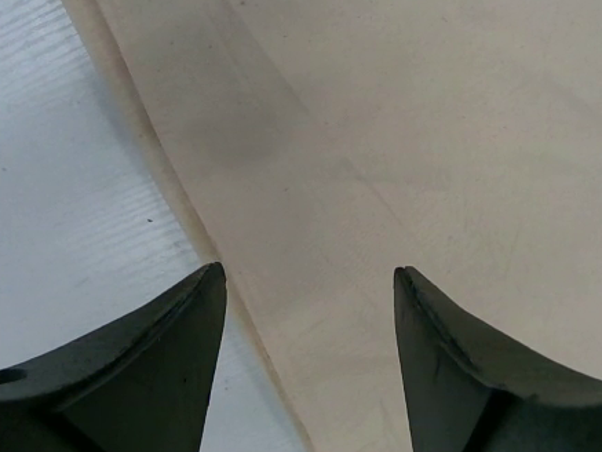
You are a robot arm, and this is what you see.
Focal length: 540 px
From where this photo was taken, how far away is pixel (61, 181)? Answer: about 21.0 cm
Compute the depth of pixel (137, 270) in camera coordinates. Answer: about 23.1 cm
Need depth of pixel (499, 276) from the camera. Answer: about 26.7 cm
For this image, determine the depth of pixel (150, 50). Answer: about 19.4 cm
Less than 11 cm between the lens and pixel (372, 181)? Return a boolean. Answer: false
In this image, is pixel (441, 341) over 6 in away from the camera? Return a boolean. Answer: false
